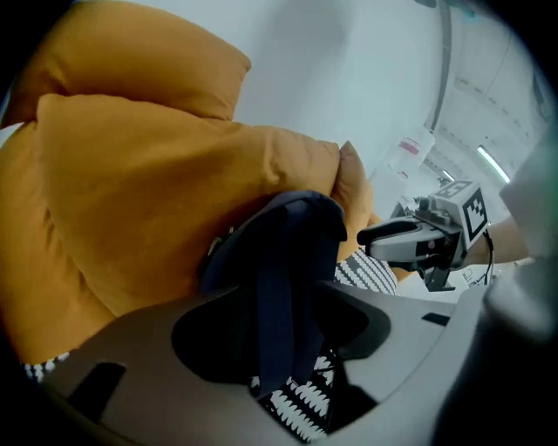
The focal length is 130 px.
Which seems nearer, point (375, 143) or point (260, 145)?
point (260, 145)

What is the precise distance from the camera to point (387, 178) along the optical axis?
932 mm

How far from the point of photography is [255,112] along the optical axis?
24.4 cm

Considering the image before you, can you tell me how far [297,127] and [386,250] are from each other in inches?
14.63

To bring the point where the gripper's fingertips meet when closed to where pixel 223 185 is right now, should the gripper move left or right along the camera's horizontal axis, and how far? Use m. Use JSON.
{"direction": "left", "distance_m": 0.059}

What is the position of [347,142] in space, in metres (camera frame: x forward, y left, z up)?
(0.301, -0.178, 0.209)

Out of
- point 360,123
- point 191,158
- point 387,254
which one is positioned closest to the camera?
point 191,158

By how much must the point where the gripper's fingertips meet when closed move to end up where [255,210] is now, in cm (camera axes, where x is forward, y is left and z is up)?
(3.4, 3.6, 6.5)

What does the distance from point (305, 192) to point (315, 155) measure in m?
0.128

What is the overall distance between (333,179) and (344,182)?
0.040 metres

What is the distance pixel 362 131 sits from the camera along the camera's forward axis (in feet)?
1.690

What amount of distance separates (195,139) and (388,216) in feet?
4.570

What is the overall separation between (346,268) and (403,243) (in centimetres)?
41.3

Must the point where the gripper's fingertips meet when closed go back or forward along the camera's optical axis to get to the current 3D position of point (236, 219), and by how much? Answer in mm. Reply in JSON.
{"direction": "forward", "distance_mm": 21}

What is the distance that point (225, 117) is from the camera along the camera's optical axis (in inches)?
5.73

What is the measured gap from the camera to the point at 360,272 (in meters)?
0.492

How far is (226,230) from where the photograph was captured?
125 mm

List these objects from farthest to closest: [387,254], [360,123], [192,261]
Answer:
[360,123]
[387,254]
[192,261]

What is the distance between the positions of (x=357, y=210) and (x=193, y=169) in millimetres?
383

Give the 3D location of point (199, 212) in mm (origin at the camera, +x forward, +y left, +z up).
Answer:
(101, 69, 7)

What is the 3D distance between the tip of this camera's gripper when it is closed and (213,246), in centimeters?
7.9

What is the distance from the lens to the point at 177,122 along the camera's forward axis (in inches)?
2.96

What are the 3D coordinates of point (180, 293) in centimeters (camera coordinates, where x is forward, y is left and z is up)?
(10.6, 10.4, -7.6)

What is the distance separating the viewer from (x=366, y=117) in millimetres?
453

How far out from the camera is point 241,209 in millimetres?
131

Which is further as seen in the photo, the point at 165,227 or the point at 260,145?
the point at 260,145
